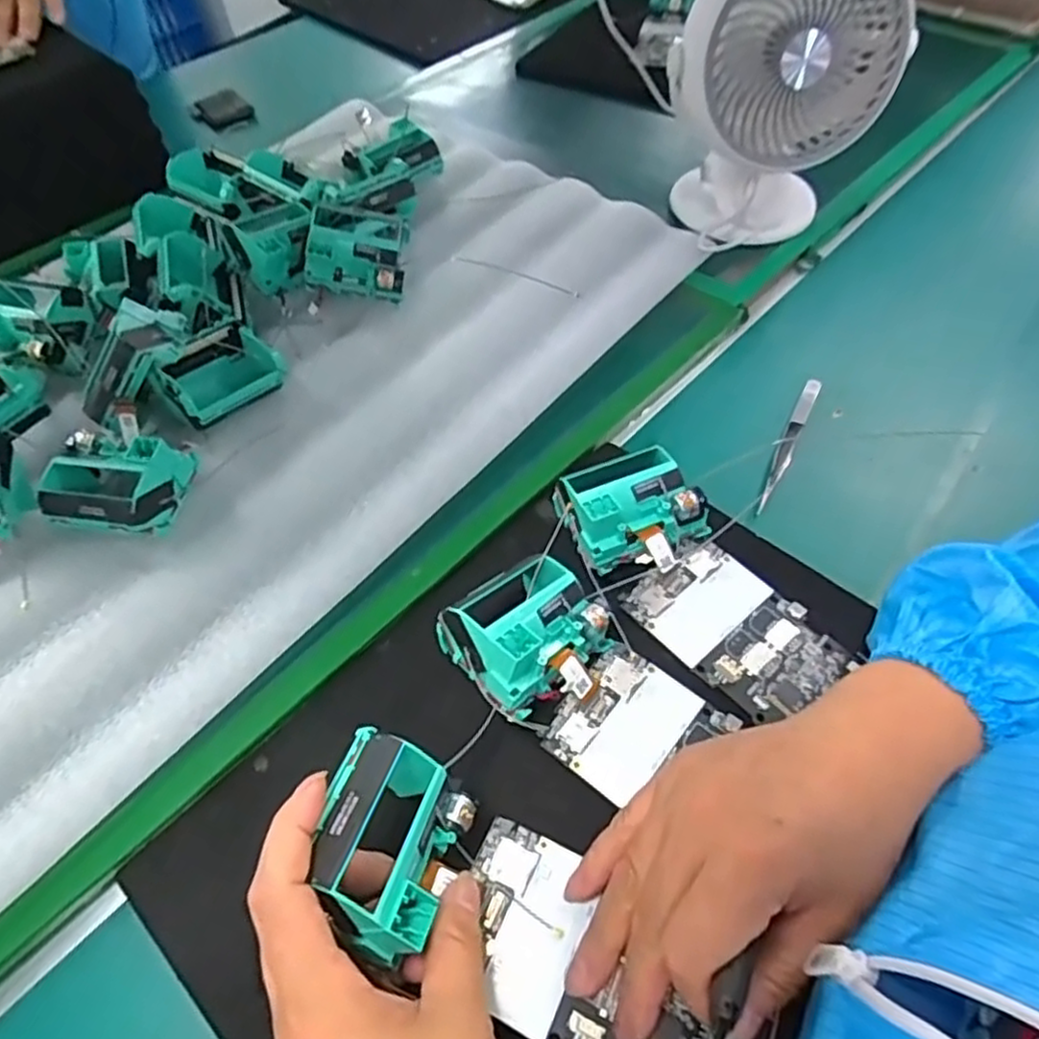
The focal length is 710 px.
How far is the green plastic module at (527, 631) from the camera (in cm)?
34.5
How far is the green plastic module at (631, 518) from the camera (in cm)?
39.5
